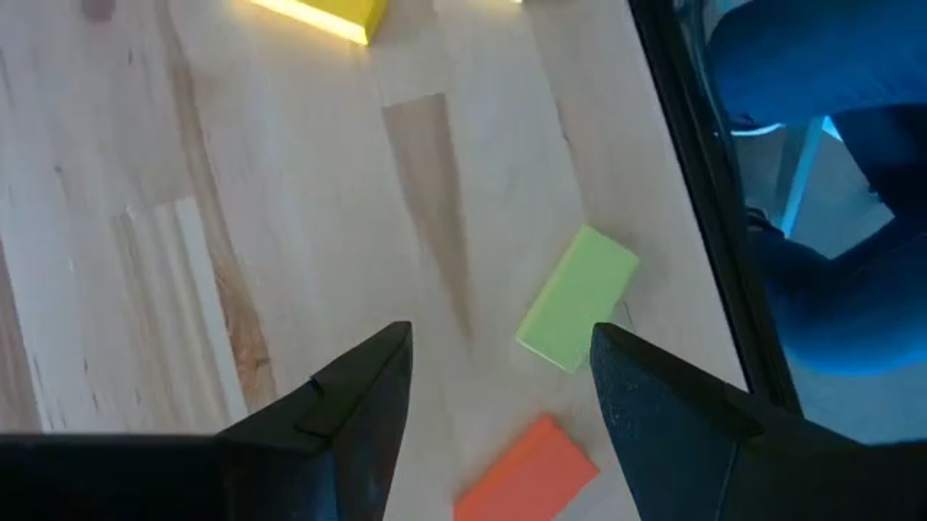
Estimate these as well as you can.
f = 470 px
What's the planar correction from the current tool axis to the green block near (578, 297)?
4 centimeters to the right; 3 centimeters down
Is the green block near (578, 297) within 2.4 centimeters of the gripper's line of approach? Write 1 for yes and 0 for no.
0
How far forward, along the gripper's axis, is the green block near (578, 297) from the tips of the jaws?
10 centimeters
